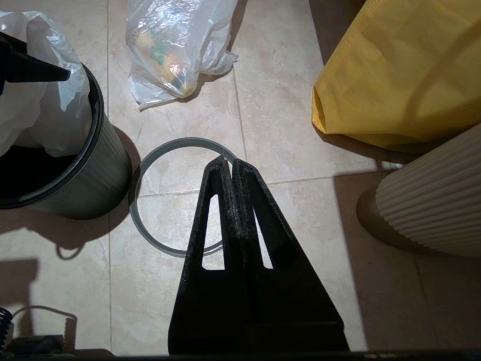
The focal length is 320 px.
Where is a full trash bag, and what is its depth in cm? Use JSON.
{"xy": [176, 50], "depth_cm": 69.5}
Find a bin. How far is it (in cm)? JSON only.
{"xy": [85, 171], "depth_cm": 47.5}
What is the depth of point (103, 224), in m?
0.672
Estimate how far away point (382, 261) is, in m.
0.626
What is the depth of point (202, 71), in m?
0.701
